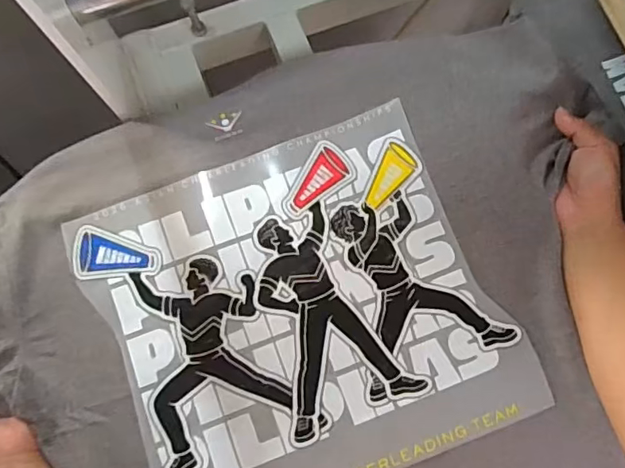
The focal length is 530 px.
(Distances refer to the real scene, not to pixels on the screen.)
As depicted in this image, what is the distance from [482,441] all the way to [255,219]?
0.276 metres

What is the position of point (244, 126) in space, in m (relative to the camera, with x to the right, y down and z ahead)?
(-0.065, -0.104, 0.530)

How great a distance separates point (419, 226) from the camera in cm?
47.7

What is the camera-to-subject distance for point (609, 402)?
366 millimetres

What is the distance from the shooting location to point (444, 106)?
50.0 cm

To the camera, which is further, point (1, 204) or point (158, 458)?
point (1, 204)

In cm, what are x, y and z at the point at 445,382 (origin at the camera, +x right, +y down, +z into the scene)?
(11.4, 12.7, 43.9)

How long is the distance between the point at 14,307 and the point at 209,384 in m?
0.181

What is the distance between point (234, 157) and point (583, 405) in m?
0.380

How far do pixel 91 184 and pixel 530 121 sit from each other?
41.3cm

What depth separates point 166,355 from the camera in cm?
46.4

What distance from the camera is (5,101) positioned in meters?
0.696

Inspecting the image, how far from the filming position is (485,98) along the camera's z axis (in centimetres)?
49.0

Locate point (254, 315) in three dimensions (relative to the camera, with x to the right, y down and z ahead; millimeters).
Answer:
(-50, 73, 468)

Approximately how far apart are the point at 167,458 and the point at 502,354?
0.295 metres

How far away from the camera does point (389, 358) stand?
0.448m

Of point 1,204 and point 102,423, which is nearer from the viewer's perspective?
point 102,423

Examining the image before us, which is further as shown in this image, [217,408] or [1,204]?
[1,204]

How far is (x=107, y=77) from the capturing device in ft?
1.796

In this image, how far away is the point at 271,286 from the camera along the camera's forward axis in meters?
0.474

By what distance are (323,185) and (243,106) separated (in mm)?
122
